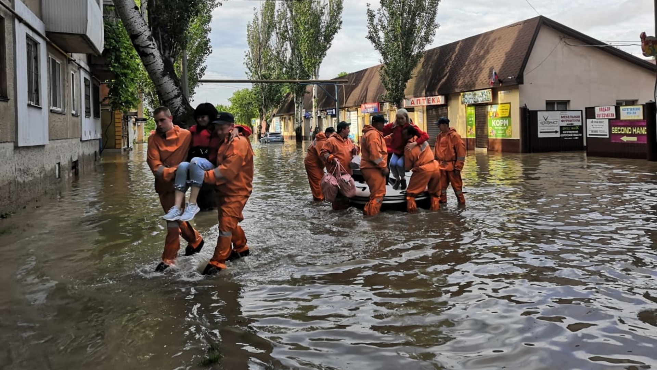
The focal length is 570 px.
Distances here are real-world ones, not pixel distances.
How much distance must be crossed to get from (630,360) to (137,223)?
7.34 m

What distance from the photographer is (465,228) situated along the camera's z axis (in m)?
8.09

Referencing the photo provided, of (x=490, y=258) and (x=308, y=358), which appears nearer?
(x=308, y=358)

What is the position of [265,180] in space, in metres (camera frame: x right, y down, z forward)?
(-1.80, -0.14, 16.47)

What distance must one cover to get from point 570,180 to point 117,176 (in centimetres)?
1309

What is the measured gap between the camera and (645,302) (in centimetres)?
456

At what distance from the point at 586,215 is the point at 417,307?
5.29m

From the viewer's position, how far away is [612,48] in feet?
91.8

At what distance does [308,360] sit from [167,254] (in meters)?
2.78

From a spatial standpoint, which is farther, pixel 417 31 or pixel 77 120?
pixel 417 31

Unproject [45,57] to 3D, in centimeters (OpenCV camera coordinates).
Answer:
(-635, -286, 1288)

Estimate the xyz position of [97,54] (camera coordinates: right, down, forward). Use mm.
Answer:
(-6833, -3854, 16969)

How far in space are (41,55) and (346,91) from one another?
37.4m

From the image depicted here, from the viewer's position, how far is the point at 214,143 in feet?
20.4

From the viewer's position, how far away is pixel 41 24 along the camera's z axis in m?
12.4

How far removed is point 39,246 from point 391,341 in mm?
5221

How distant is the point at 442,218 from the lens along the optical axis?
904 cm

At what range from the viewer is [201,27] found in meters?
41.5

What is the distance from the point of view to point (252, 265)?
6.18 m

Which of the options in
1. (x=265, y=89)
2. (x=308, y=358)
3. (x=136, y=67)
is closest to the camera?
(x=308, y=358)

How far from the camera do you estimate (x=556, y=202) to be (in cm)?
1032

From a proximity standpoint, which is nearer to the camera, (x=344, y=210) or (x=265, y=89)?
(x=344, y=210)

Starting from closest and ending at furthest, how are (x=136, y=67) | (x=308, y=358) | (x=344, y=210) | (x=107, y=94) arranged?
(x=308, y=358) < (x=344, y=210) < (x=136, y=67) < (x=107, y=94)
